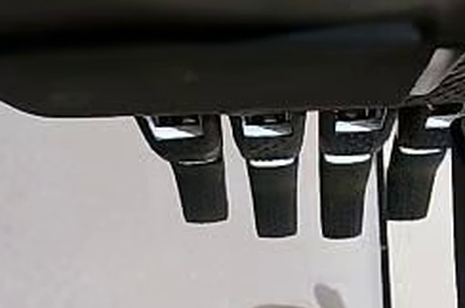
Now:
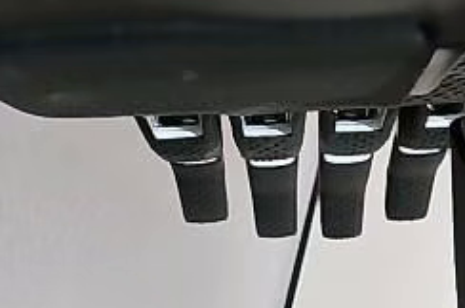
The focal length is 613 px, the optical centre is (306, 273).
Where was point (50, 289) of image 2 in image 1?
[154, 244]
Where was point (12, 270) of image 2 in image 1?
[115, 235]
